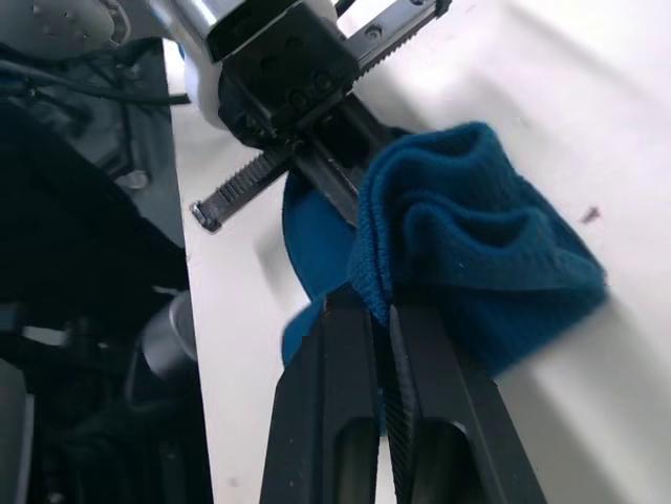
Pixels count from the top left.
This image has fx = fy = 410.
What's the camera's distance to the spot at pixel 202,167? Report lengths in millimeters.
247 millimeters

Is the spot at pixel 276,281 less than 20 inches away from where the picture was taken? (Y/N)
Y

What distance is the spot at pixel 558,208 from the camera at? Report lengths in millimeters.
142 millimeters

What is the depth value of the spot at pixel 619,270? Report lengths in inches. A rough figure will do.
5 inches

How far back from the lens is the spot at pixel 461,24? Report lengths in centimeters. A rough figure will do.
20 centimeters

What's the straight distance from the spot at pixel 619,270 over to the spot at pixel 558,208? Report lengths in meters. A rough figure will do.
0.03 meters

